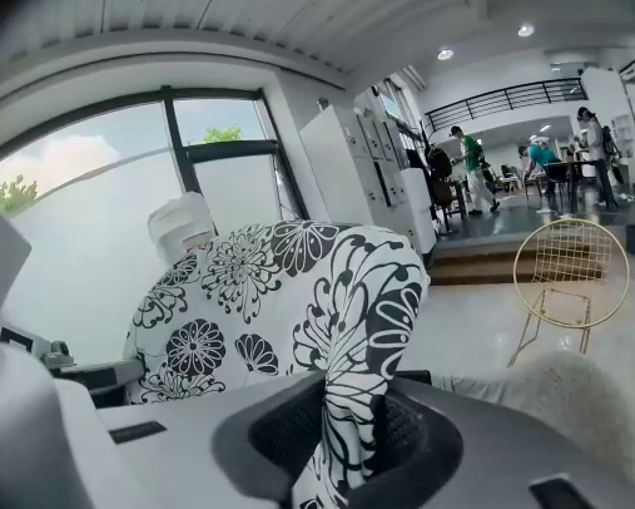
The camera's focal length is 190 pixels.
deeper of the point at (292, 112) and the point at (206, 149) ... The point at (292, 112).
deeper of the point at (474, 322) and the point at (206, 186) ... The point at (206, 186).
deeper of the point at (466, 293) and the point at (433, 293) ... The point at (433, 293).
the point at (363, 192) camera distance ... 1.35 metres.
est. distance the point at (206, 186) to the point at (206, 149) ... 0.28 metres.
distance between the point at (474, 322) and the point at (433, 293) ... 0.59 metres.
